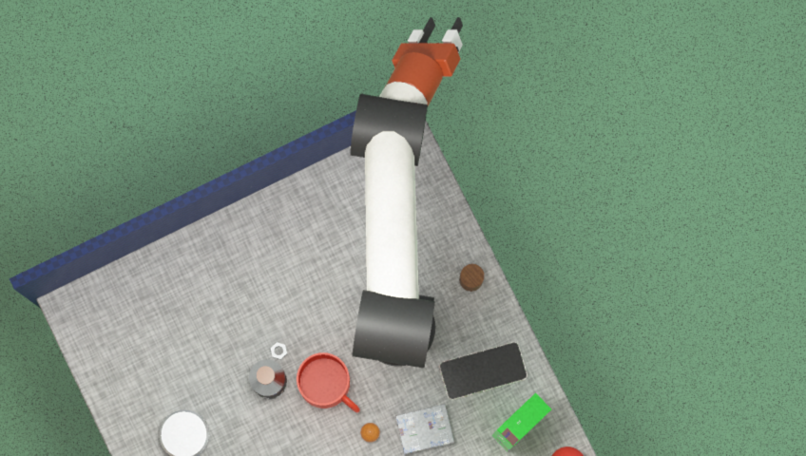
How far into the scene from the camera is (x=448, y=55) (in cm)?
353.5

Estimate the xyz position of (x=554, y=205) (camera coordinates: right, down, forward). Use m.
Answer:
(0.309, -0.046, 4.541)

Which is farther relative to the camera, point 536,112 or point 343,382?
point 536,112

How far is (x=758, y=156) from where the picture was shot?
456.0 cm

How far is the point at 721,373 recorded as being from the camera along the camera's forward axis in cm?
449.4

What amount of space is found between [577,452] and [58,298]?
36.88 inches

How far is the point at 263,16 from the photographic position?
15.071ft

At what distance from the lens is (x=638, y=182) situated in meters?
4.549

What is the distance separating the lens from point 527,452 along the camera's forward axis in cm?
384.0

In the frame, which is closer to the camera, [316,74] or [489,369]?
[489,369]

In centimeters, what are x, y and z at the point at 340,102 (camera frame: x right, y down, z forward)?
(-12.8, -25.8, 456.9)

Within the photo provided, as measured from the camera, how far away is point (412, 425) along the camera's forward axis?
3.817 meters

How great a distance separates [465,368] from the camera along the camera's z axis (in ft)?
12.640

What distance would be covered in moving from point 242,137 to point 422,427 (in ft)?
3.209

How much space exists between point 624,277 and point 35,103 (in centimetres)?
125.6

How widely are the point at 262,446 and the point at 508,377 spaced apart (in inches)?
17.38

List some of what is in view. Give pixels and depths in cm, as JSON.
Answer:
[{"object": "box", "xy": [521, 422], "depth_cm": 366.8}, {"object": "bottle", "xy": [268, 379], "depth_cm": 371.1}]
